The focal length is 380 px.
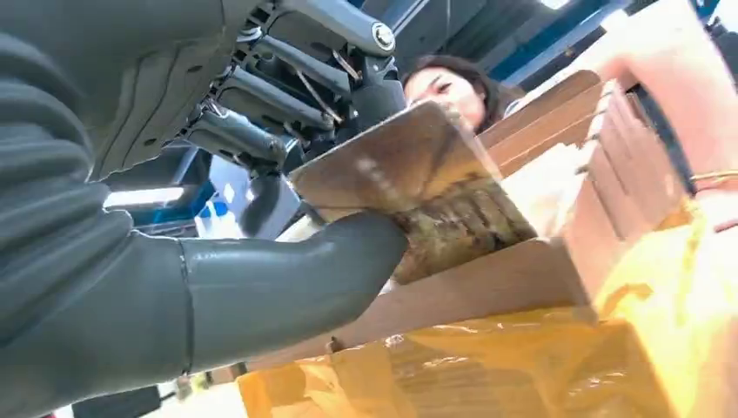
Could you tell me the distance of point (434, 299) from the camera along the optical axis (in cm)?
10.7

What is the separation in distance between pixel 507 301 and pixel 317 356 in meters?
0.089

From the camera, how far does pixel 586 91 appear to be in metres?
0.190

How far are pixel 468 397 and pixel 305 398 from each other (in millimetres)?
88

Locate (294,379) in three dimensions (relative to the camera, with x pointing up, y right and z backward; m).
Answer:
(-0.073, -0.037, -0.167)

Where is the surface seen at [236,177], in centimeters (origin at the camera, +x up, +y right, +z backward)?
(8.2, -30.1, -79.4)

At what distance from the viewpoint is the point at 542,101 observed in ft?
0.679

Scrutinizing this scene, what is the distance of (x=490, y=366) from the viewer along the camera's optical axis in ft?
0.313

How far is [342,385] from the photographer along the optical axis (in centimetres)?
13.9

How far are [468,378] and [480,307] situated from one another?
20 mm

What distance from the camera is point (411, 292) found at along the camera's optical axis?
0.367ft

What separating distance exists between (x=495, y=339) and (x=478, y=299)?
11 millimetres

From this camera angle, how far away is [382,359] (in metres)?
0.121

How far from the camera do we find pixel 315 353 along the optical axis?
0.500ft

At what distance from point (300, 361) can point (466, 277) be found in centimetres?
9.7

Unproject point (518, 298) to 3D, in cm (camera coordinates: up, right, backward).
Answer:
(-2.0, 3.4, -9.0)
